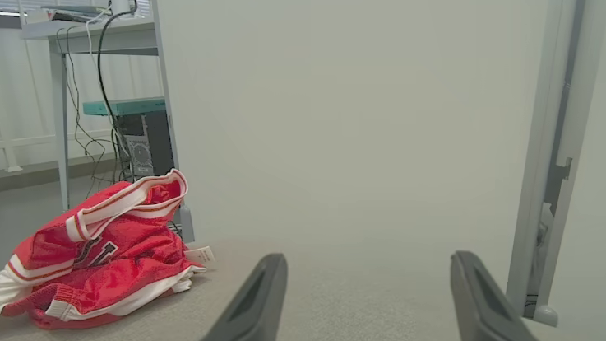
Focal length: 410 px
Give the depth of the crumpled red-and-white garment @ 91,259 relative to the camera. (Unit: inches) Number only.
18.2
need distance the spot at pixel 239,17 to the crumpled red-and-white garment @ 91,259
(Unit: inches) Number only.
26.8
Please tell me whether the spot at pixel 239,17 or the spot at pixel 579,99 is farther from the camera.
spot at pixel 239,17
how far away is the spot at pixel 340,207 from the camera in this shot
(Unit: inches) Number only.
34.7
